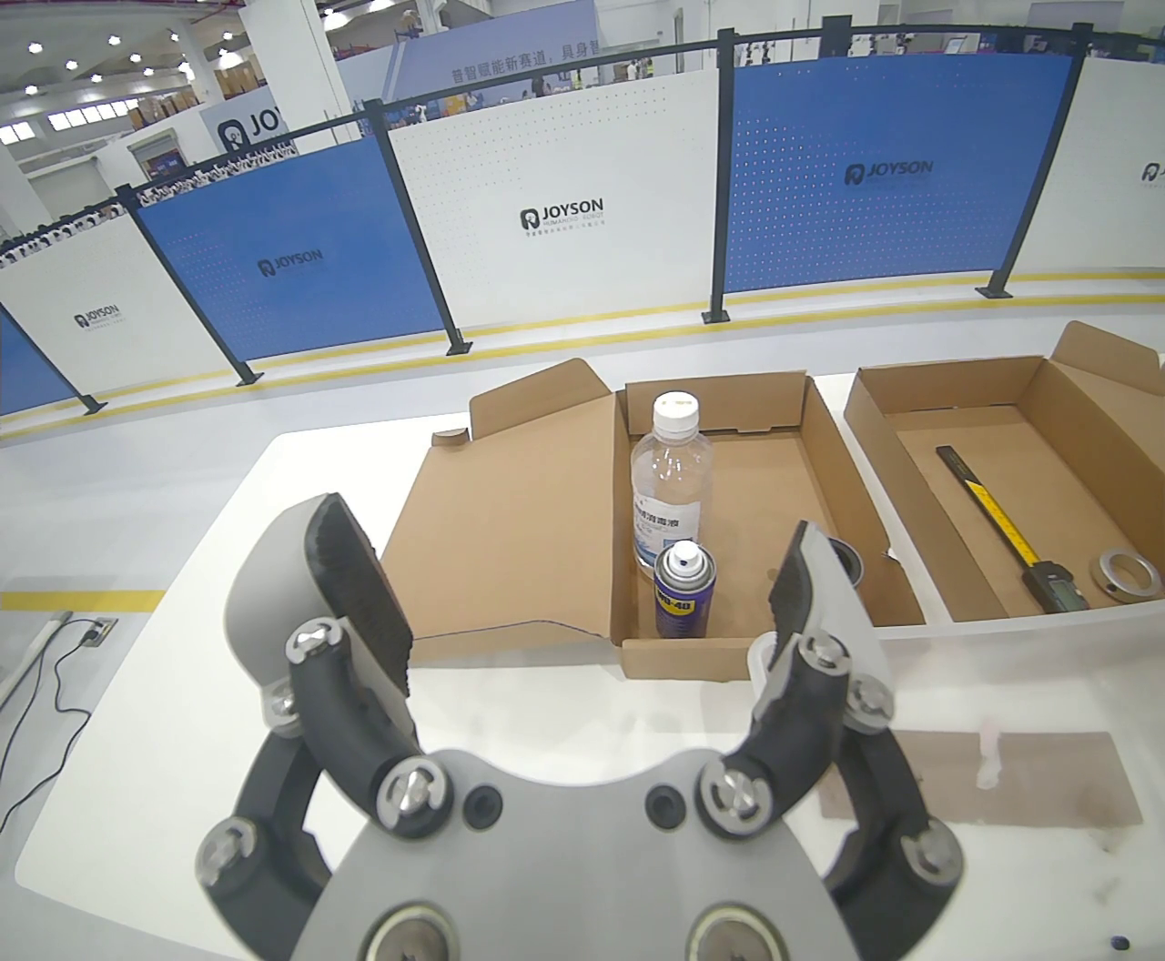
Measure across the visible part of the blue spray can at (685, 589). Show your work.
Actual size ≈ 4.1 cm
Edges: (654, 589), (714, 589)
Apparent size = 714 - 654 = 60 px
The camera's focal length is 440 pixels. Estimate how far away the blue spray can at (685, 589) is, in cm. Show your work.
Distance = focal length · actual size / apparent size = 440 · 4.1 / 60 = 30.1 cm
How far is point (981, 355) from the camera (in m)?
1.786
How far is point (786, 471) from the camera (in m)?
0.472
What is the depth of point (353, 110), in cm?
194.3
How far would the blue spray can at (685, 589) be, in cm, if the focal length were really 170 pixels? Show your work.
Distance = focal length · actual size / apparent size = 170 · 4.1 / 60 = 11.6 cm
